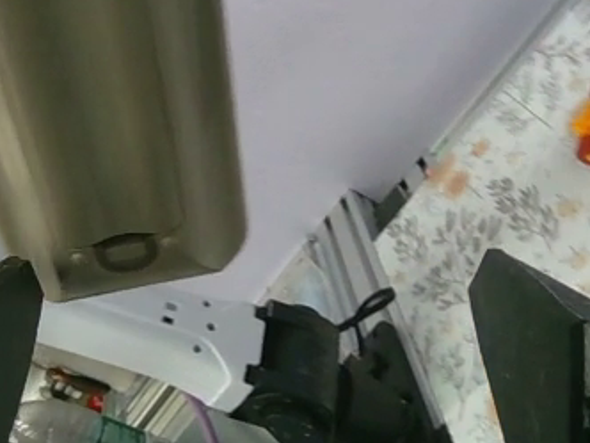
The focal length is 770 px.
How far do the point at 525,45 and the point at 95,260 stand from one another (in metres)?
0.65

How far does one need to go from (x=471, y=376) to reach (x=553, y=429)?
47.3cm

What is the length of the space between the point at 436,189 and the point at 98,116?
0.61 meters

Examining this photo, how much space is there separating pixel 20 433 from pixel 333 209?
16.03 inches

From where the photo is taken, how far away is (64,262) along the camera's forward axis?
0.14 meters

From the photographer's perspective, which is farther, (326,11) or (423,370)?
(326,11)

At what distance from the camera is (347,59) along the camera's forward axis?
0.77 meters

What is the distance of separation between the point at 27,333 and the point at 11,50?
5.5 centimetres

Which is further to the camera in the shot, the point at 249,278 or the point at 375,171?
the point at 249,278

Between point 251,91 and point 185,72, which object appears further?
point 251,91

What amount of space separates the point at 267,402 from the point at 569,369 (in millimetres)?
431

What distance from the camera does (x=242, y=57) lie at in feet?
2.47

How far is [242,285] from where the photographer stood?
908 millimetres

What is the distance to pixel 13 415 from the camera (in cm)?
13.4

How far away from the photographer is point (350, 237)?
0.80 meters

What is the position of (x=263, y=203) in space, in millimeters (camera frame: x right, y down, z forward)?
(-36, -21, 849)

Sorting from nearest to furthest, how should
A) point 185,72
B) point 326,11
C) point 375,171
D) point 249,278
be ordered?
point 185,72
point 326,11
point 375,171
point 249,278

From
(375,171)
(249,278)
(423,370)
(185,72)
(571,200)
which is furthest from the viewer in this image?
(249,278)

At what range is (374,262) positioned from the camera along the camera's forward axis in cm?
74.7

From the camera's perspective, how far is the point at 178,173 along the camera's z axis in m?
0.13

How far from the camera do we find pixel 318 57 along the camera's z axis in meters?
0.76

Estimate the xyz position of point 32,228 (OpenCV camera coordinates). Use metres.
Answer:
(-0.047, 0.001, 0.135)

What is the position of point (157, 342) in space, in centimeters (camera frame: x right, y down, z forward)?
(-8.8, 7.6, 49.0)
